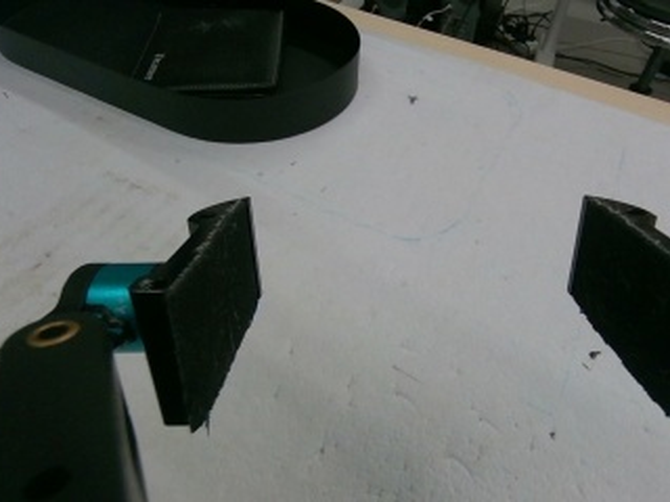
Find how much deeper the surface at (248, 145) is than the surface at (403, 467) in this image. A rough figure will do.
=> about 122 mm
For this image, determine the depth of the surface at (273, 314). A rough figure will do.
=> about 202 mm
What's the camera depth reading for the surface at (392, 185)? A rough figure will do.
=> about 257 mm
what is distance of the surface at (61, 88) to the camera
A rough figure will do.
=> about 321 mm
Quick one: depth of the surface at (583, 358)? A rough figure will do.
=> about 184 mm
